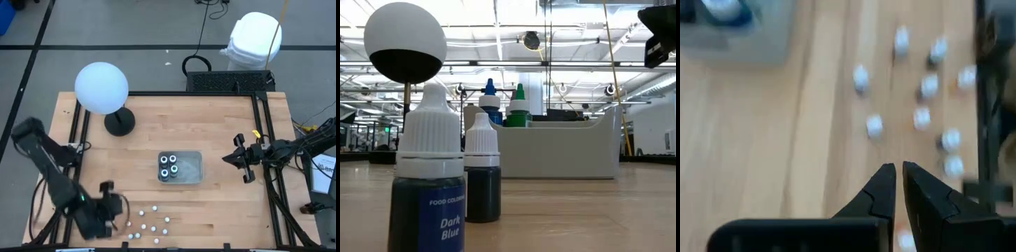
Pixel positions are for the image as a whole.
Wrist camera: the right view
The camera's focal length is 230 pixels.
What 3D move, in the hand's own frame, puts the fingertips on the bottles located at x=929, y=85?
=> 4.9 cm to the right; 1.4 cm up; 15.6 cm forward
